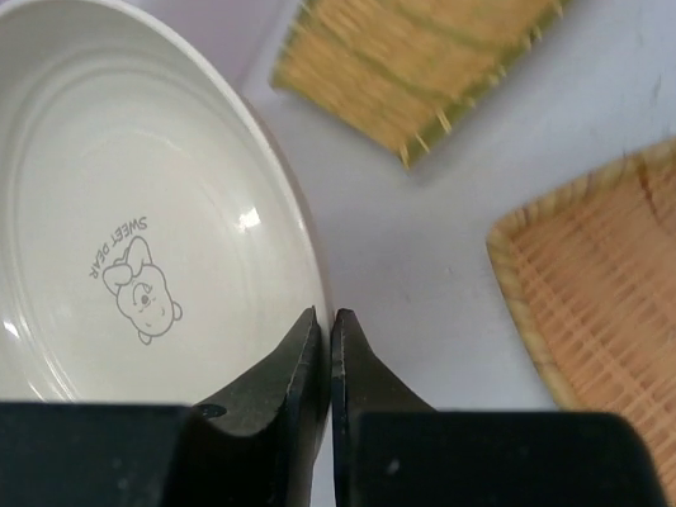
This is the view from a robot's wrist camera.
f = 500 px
Q: If you measured straight from the spot at pixel <291, 255> to the spot at pixel <495, 103> with a ruler, what would you get? (Unit: millimetres)
A: 208 millimetres
Q: In this picture, how far from the camera is the spot at pixel <37, 373>? (Unit: millimetres)
A: 215 millimetres
Q: how about the spot at pixel <291, 255>, is it farther than 200 millimetres from the camera
True or false?
A: false
Q: Are the camera and the spot at pixel <495, 103> separated by more than 190 millimetres? True or false?
A: true
